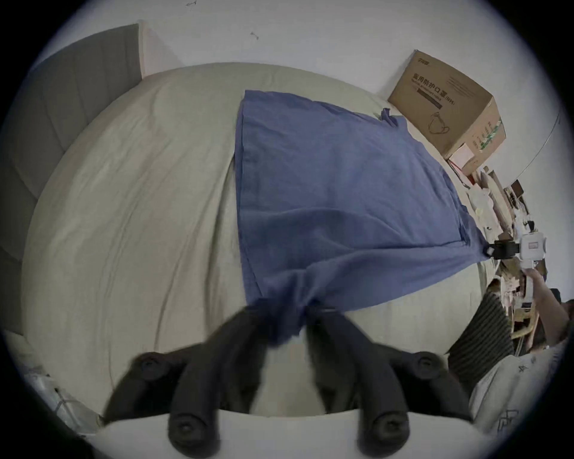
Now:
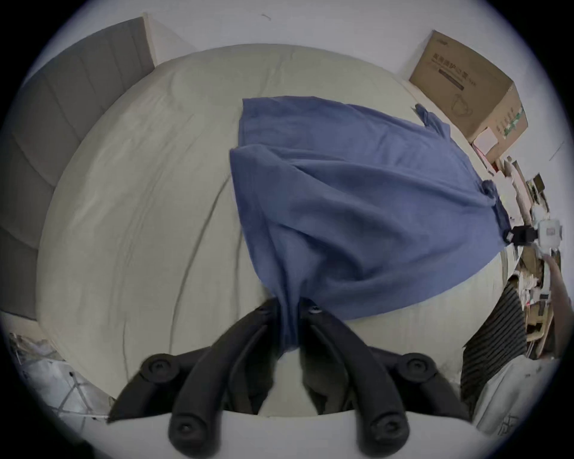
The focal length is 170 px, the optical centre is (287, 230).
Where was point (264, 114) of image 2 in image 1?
[239, 144]
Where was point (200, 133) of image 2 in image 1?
[177, 162]
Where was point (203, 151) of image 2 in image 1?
[179, 182]
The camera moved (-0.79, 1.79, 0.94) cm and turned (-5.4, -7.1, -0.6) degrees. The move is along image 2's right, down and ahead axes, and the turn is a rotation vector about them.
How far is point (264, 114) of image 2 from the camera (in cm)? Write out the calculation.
In image 1: (239, 144)
Lens distortion: too large to triangulate
Depth by eye: about 19.7 cm
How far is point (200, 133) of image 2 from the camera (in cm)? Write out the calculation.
In image 1: (177, 162)
Lens distortion: too large to triangulate
Depth by eye: about 17.7 cm
